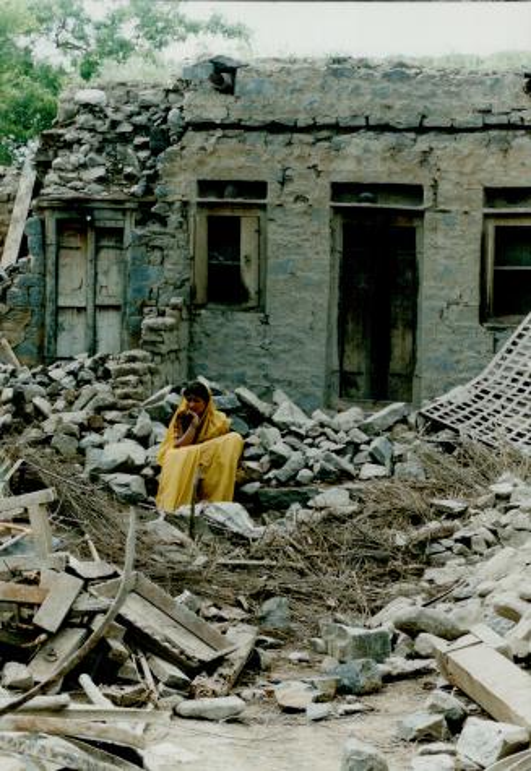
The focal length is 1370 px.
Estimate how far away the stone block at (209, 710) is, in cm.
643.4
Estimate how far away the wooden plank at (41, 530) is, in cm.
734.4
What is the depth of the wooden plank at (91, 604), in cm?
669.3
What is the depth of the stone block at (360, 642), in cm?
723.4
